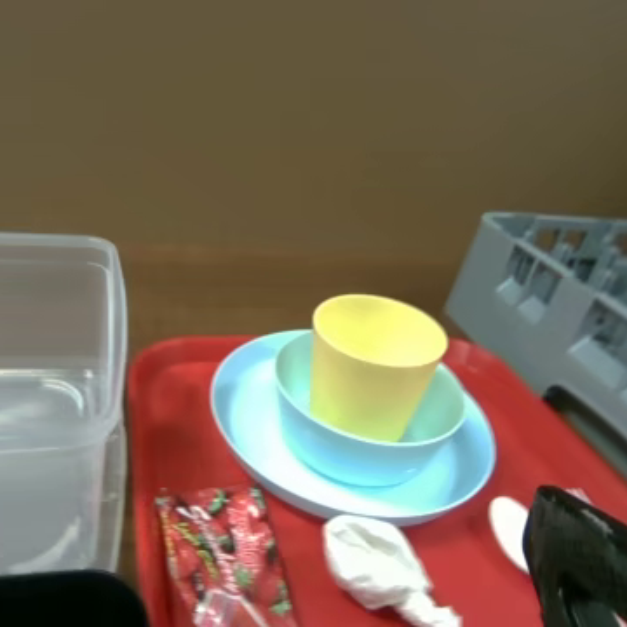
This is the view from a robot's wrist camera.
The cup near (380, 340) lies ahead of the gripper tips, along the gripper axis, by 237 millimetres.
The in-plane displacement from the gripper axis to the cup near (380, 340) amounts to 78 millimetres right and 96 millimetres down.
